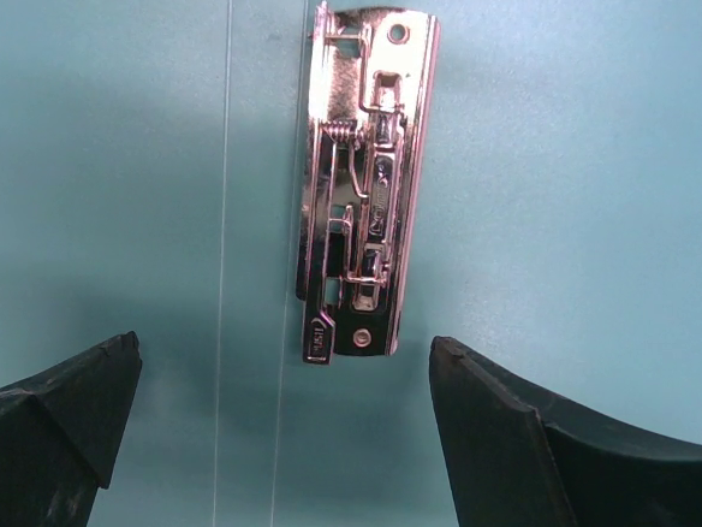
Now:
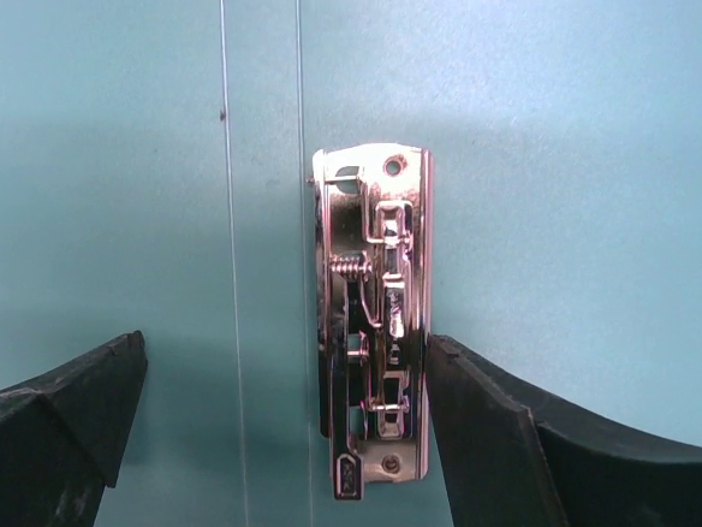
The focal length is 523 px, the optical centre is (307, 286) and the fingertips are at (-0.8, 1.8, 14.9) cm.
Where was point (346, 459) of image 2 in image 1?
[318, 322]
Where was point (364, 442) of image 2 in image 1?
[338, 311]
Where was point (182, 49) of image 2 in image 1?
out of view
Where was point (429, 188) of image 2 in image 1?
[432, 61]
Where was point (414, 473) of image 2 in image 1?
[383, 348]
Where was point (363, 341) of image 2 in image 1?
[347, 211]
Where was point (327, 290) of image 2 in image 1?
[317, 150]
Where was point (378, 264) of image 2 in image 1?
[370, 133]
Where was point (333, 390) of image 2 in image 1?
[312, 249]
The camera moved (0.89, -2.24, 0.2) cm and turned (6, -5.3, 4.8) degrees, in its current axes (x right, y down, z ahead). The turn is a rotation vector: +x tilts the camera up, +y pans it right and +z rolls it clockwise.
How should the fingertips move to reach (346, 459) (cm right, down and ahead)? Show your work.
Same point in image 1: (318, 322)
Lens distortion: small
With the camera's turn undone = (318, 322) rotated by (-6, 5.3, -4.8) degrees = (372, 375)
Disparity in y = 375 - 459 = -84 px
Pixels from centre = 375 - 286 = 89 px
Depth = (focal length × move down - pixels from centre × move ahead) / disparity = (523 × (-2.24) - 89 × 0.2) / (-84) = (-1171.52 - 17.8) / (-84) = -1189.32 / (-84) = 14.2 cm
Right of the camera = (x - centre x) × depth / focal length = (346 - 307) × 14.2 / 523 = 1.1 cm
Down from the camera = (y - centre y) × depth / focal length = (459 - 286) × 14.2 / 523 = 4.7 cm
Offset = (right, down, depth) - fingertips = (1.1, 4.7, 14.2) - (-0.8, 1.8, 14.9) = (1.9, 2.9, -0.7) cm
Between the fingers? maybe
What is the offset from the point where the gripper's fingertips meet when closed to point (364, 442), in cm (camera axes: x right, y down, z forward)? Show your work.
Same point in image 1: (338, 311)
Lens distortion: small
With the camera's turn undone = (338, 311) rotated by (-6, 5.3, -4.8) degrees = (392, 362)
Disparity in y = 362 - 442 = -80 px
Pixels from centre = 362 - 286 = 76 px
Depth = (focal length × move down - pixels from centre × move ahead) / disparity = (523 × (-2.24) - 76 × 0.2) / (-80) = (-1171.52 - 15.2) / (-80) = -1186.72 / (-80) = 14.8 cm
Right of the camera = (x - centre x) × depth / focal length = (364 - 307) × 14.8 / 523 = 1.6 cm
Down from the camera = (y - centre y) × depth / focal length = (442 - 286) × 14.8 / 523 = 4.4 cm
Offset = (right, down, depth) - fingertips = (1.6, 4.4, 14.8) - (-0.8, 1.8, 14.9) = (2.4, 2.6, -0.1) cm
Between the fingers? maybe
